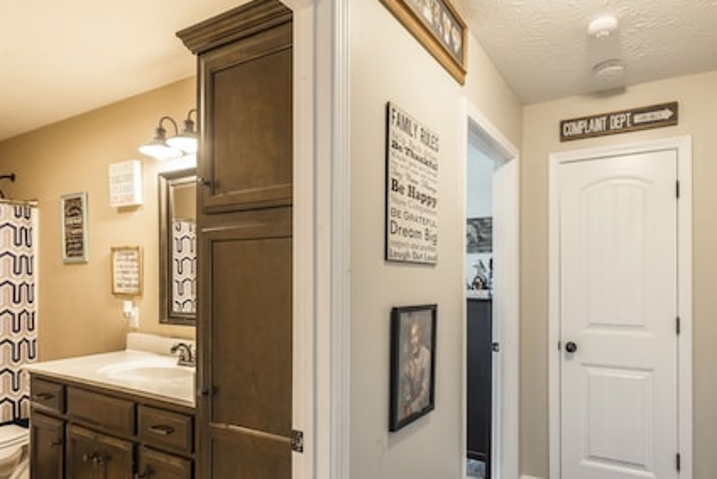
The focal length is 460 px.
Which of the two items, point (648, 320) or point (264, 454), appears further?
point (648, 320)

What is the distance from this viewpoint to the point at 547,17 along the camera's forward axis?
2.03 m

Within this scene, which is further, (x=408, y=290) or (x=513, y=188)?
(x=513, y=188)

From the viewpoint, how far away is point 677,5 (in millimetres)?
1919

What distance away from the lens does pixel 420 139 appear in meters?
1.66

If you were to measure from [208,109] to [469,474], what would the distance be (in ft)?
9.35

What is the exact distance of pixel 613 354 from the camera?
2599 millimetres

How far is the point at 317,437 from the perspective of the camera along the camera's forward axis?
1164mm

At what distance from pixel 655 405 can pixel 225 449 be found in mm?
2351

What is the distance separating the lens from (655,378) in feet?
8.12

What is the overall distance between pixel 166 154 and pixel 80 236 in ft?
3.62

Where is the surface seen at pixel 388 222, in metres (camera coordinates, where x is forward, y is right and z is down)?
(1.44, 0.10, -0.05)

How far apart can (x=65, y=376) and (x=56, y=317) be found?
1.50 metres

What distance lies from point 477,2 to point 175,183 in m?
1.87

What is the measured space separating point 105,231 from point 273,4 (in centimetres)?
219

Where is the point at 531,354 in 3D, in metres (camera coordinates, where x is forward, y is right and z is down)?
(2.86, 1.13, 0.75)

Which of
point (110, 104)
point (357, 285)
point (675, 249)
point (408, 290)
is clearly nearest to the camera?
point (357, 285)

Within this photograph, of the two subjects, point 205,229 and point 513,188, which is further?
point 513,188

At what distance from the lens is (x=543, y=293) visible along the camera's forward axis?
2.86 meters

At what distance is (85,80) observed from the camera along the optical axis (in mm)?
2774

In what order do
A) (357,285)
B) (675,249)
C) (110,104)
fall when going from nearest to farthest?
(357,285) < (675,249) < (110,104)

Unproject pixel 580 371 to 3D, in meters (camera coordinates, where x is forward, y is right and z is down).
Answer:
(2.69, 1.38, 0.82)

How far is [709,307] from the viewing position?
93.6 inches
